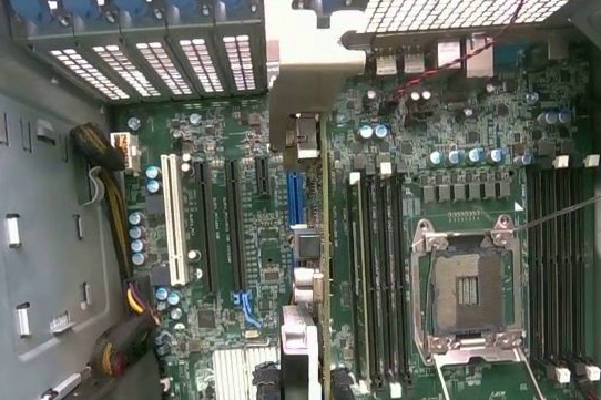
Question: Depth to the motherboard near (x=461, y=309), please. (in cm)
Answer: 30.2 cm

Question: How wide does the hand have to open to take the CPU socket, in cm?
Answer: 7.6 cm

Question: Find the depth of the CPU socket. (in cm)
Answer: 30.1 cm

